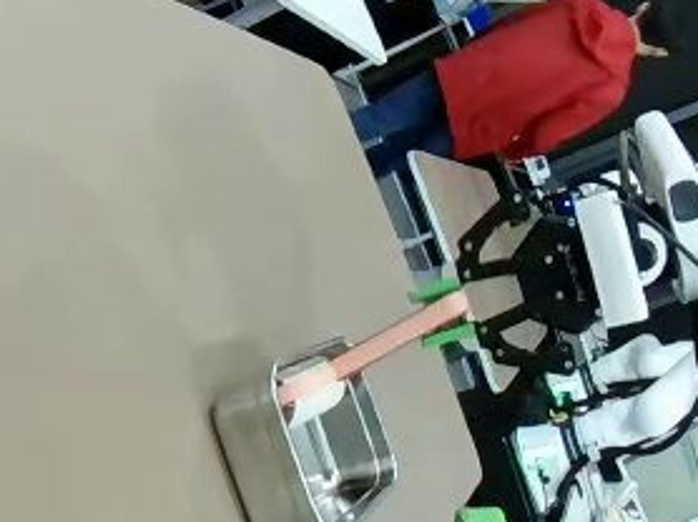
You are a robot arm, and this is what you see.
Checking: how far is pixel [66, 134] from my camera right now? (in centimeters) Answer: Roughly 55.9 cm from the viewpoint.
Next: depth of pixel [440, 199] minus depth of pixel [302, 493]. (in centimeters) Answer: 169.9 cm.
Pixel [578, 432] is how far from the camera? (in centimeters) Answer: The depth is 215.4 cm.
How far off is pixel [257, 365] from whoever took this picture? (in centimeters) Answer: Depth: 69.3 cm.
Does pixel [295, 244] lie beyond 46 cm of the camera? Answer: yep
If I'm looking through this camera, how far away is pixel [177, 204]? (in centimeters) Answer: Maybe 66.5 cm.
